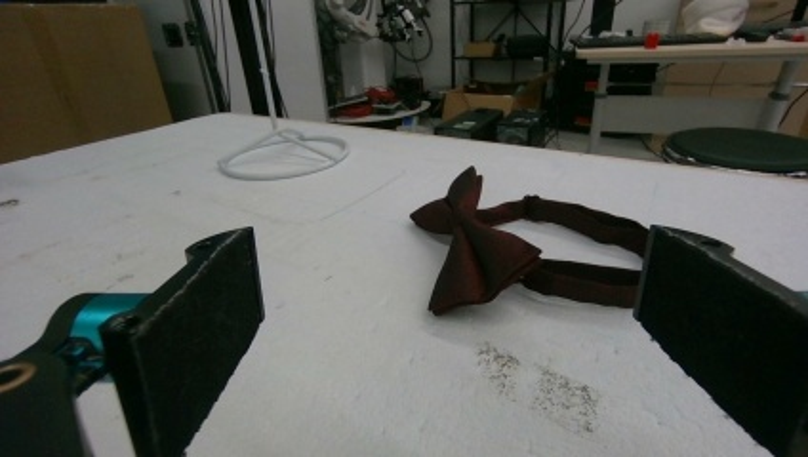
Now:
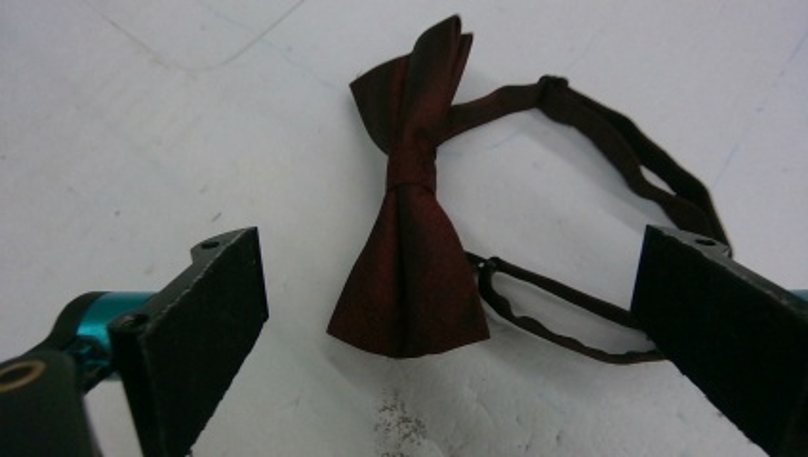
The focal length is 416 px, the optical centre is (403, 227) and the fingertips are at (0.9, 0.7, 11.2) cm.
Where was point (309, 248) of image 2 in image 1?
[400, 284]
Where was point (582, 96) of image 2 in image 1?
[550, 201]
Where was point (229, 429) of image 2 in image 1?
[359, 381]
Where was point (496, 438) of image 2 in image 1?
[571, 358]
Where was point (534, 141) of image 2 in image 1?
[530, 231]
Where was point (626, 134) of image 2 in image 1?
[582, 210]
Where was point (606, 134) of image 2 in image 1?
[572, 216]
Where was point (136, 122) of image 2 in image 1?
[263, 245]
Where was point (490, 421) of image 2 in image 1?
[563, 349]
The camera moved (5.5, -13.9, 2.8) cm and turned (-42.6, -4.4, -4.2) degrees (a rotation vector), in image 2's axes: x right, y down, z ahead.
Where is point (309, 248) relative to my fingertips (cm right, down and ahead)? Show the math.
Same point in image 1: (400, 284)
Lens distortion: small
With the camera's turn undone = (400, 284) rotated by (42.6, 4.4, 4.2) degrees = (445, -61)
Parallax in y = -61 − 248 = -309 px
Pixels from centre = -61 − 227 = -288 px
Depth = (focal length × move down − pixels from centre × move ahead) ÷ parallax = (416 × (-13.9) − (-288) × 2.8) ÷ (-309) = (-5782.4 − (-806.4)) ÷ (-309) = -4976 ÷ (-309) = 16.1 cm
Right of the camera = (x − centre x) × depth ÷ focal length = (309 − 403) × 16.1 ÷ 416 = -3.6 cm
Down from the camera = (y − centre y) × depth ÷ focal length = (248 − 227) × 16.1 ÷ 416 = 0.8 cm
Offset = (right, down, depth) − fingertips = (-3.6, 0.8, 16.1) − (0.9, 0.7, 11.2) = (-4.5, 0.1, 4.9) cm
Would closing now pinch that exact spot? no
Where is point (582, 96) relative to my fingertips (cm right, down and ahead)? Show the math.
Same point in image 1: (550, 201)
Lens distortion: small
With the camera's turn undone = (550, 201) rotated by (42.6, 4.4, 4.2) degrees = (680, -195)
Parallax in y = -195 − 96 = -291 px
Pixels from centre = -195 − 227 = -422 px
Depth = (focal length × move down − pixels from centre × move ahead) ÷ parallax = (416 × (-13.9) − (-422) × 2.8) ÷ (-291) = (-5782.4 − (-1181.6)) ÷ (-291) = -4600.8 ÷ (-291) = 15.8 cm
Right of the camera = (x − centre x) × depth ÷ focal length = (582 − 403) × 15.8 ÷ 416 = 6.8 cm
Down from the camera = (y − centre y) × depth ÷ focal length = (96 − 227) × 15.8 ÷ 416 = -5.0 cm
Offset = (right, down, depth) − fingertips = (6.8, -5.0, 15.8) − (0.9, 0.7, 11.2) = (5.9, -5.7, 4.6) cm
Would closing now pinch that exact spot? no
